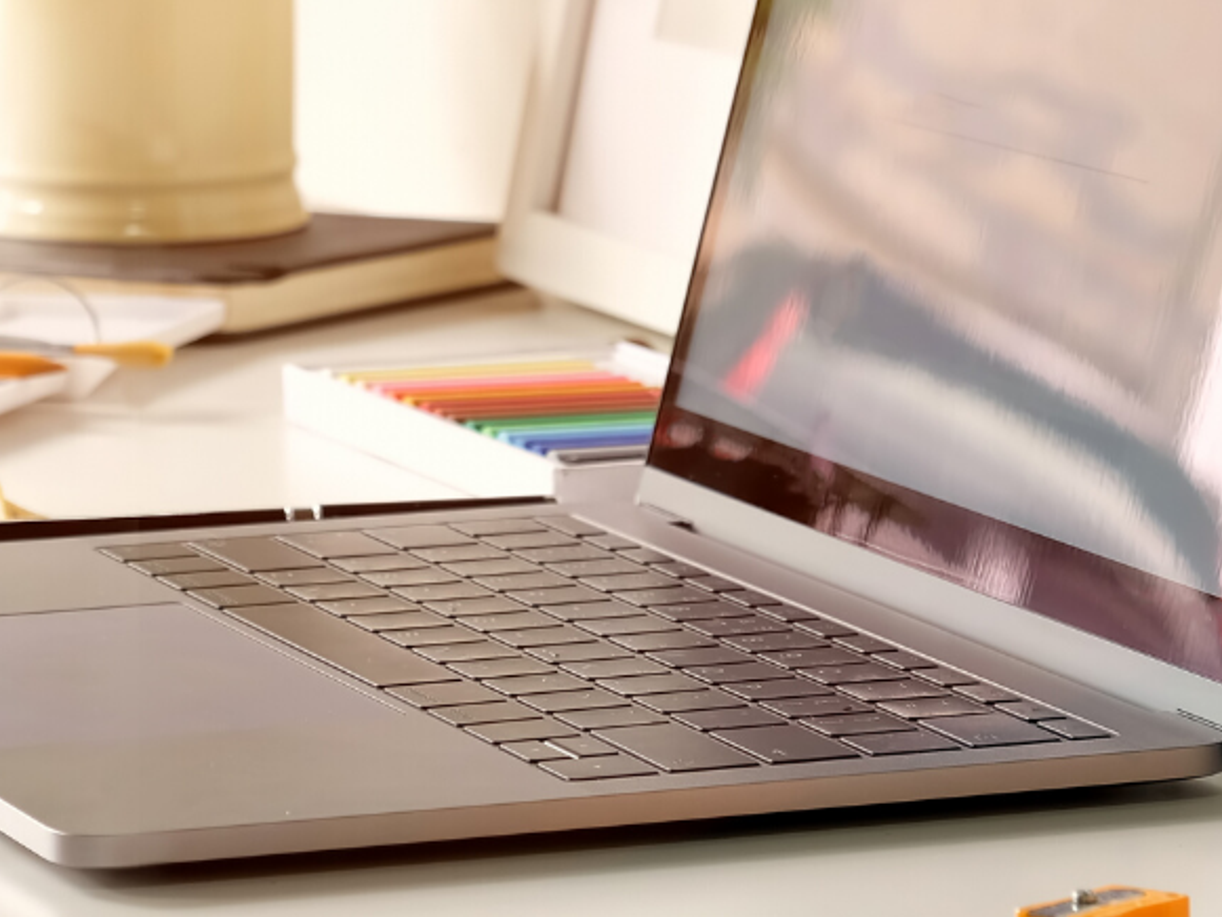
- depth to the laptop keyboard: 818 mm
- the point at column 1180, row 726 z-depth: 794 mm
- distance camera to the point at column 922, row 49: 895 mm
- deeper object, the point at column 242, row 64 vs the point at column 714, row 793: the point at column 242, row 64
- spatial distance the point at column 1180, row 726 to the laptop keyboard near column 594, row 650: 109 mm
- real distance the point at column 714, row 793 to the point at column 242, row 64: 439 mm
